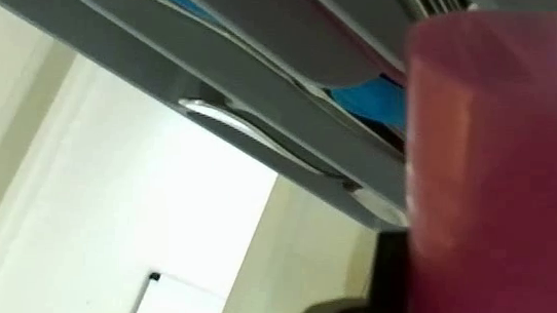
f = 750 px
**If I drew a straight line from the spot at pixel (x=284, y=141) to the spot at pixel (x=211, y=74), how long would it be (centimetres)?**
about 7.5 cm

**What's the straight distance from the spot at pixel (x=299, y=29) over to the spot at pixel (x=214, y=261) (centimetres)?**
about 166.9 cm

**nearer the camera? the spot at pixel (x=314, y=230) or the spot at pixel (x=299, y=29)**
the spot at pixel (x=299, y=29)

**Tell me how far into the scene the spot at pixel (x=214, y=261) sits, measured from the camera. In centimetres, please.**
about 195.4 cm

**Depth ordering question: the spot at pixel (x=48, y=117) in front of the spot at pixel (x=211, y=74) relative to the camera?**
no

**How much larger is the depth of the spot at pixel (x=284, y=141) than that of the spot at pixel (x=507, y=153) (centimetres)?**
about 33.1 cm

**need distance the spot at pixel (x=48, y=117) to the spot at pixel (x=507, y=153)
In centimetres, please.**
about 170.6 cm

